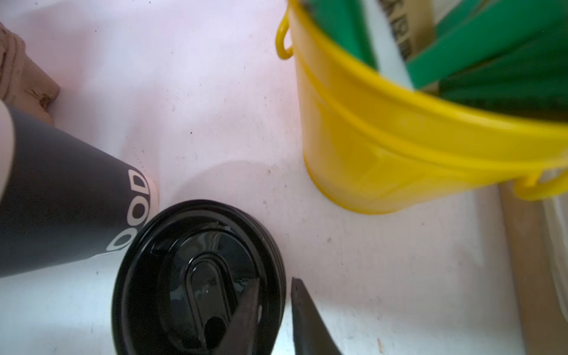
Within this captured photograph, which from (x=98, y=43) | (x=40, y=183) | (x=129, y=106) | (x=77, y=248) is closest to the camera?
(x=40, y=183)

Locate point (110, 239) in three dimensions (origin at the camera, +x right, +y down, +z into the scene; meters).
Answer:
(-0.111, 0.040, 0.135)

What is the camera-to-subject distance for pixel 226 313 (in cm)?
11.1

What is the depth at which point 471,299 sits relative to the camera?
0.384 ft

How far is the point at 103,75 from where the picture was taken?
22.0 cm

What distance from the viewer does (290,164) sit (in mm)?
157

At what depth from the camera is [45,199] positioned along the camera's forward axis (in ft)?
0.311

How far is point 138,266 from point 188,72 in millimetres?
168

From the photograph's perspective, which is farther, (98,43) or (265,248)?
(98,43)

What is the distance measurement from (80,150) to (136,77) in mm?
130

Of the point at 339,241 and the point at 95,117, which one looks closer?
the point at 339,241

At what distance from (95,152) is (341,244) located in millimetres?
170

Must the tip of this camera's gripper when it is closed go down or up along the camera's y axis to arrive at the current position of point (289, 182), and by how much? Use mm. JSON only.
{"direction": "up", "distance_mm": 46}

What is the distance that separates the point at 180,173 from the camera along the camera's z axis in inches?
6.81

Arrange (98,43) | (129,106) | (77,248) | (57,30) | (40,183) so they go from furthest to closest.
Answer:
(57,30), (98,43), (129,106), (77,248), (40,183)

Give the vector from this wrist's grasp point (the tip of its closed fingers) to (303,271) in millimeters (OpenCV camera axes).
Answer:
(20, 10, 42)

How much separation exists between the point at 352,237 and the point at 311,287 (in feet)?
0.138

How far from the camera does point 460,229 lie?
126 millimetres

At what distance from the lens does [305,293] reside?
0.266 ft

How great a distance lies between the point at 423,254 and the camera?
12.7 centimetres

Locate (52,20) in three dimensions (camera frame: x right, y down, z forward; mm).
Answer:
(-293, -193, 262)

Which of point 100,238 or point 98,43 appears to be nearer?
point 100,238

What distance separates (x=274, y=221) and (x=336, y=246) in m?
0.047

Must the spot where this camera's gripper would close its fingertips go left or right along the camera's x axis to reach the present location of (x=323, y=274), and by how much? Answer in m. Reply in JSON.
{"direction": "right", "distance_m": 0.033}

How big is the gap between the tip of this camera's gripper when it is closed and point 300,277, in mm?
47

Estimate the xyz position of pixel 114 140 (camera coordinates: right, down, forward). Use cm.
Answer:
(-15.7, -3.3, 19.5)

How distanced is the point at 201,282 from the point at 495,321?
0.170 metres
